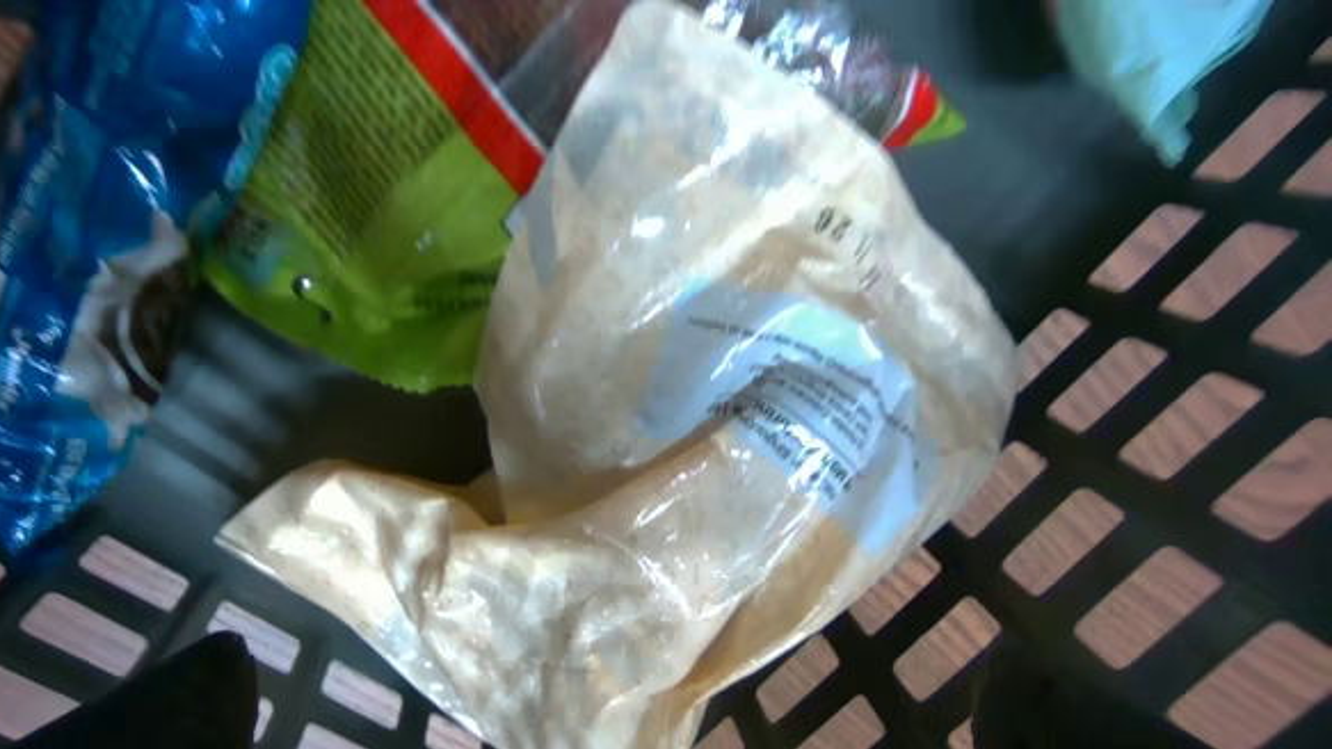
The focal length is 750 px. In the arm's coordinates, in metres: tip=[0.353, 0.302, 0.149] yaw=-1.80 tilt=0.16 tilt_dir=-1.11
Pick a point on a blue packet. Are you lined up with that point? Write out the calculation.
Blue packet: pixel (28, 320)
Where the gripper would land: (562, 470)
Gap right in the image: about -0.106 m
Gap up in the image: about 0.031 m
Image right, in the arm's axes = (cos(yaw), sin(yaw)) = (cos(-1.80), sin(-1.80)) = (-0.227, -0.974)
Image up, in the arm's axes = (-sin(yaw), cos(yaw)) = (0.974, -0.227)
Move = gap right * image right + gap up * image up = -0.106 * (-0.227, -0.974) + 0.031 * (0.974, -0.227) = (0.054, 0.096) m
New position = tip + move = (0.353, 0.302) + (0.054, 0.096) = (0.407, 0.398) m
Distance to move = sqrt(0.054^2 + 0.096^2) = 0.110 m
Lined up (within 0.02 m)? 0.110 >= 0.02, so no
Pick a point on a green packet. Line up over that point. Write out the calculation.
Green packet: pixel (364, 229)
Where the gripper would land: (562, 470)
Gap right in the image: about -0.039 m
Gap up in the image: about 0.047 m
Image right, in the arm's axes = (cos(yaw), sin(yaw)) = (cos(-1.80), sin(-1.80)) = (-0.227, -0.974)
Image up, in the arm's axes = (-sin(yaw), cos(yaw)) = (0.974, -0.227)
Move = gap right * image right + gap up * image up = -0.039 * (-0.227, -0.974) + 0.047 * (0.974, -0.227) = (0.055, 0.027) m
New position = tip + move = (0.353, 0.302) + (0.055, 0.027) = (0.408, 0.329) m
Distance to move = sqrt(0.055^2 + 0.027^2) = 0.061 m
Lined up before moving (within 0.02 m)? 0.061 >= 0.02, so no
